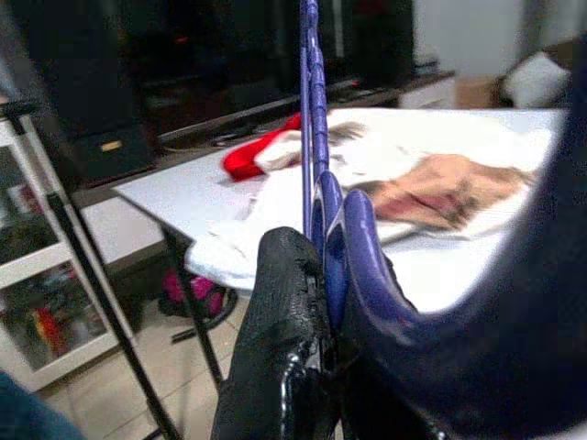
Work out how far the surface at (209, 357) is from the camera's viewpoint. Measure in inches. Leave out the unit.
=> 34.8
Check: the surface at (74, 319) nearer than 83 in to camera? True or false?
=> true
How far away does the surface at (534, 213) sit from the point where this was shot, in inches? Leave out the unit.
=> 2.4
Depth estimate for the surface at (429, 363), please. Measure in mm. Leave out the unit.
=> 69
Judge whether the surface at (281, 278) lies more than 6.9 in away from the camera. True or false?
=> false
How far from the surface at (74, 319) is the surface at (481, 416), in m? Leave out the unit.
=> 1.390
